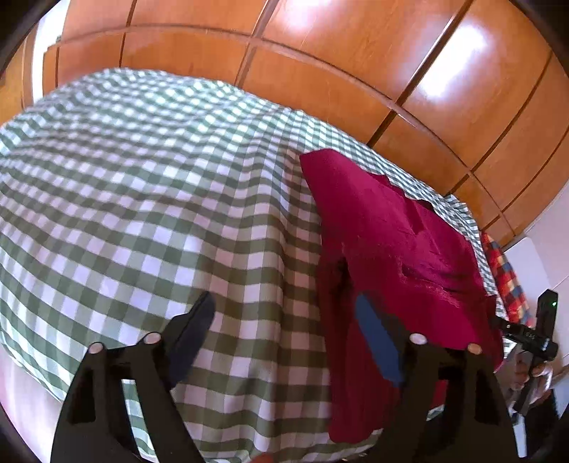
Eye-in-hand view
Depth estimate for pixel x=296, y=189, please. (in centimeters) 28.2 centimeters
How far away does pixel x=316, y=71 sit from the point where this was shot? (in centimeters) 40.8 centimeters
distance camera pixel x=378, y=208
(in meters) 0.245 meters
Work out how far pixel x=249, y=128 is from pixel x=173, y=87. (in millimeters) 209 millimeters
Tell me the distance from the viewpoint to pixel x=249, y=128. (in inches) 13.1 inches
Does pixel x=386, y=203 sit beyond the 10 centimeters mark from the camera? yes
